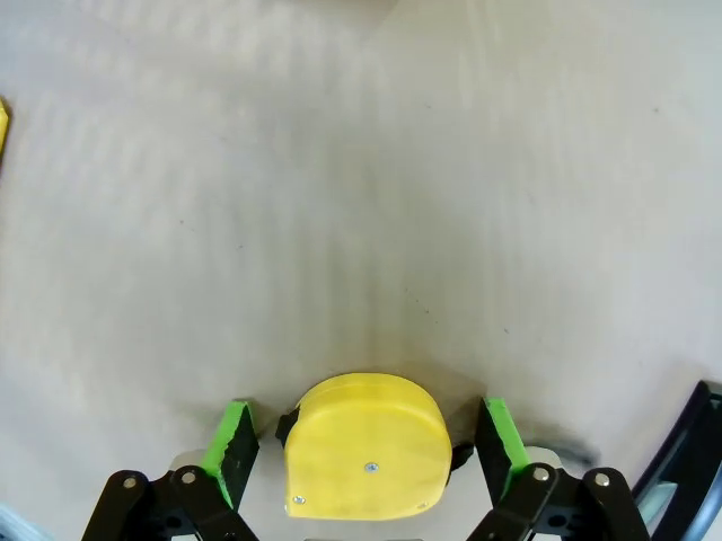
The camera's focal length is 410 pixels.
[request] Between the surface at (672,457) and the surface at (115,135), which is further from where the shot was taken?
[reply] The surface at (672,457).
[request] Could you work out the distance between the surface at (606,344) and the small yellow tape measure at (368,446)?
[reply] 10.0 cm.
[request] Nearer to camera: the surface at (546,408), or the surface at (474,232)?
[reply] The surface at (474,232).
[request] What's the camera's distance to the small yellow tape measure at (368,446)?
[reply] 12.5 cm.
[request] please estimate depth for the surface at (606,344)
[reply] 14.0 cm.
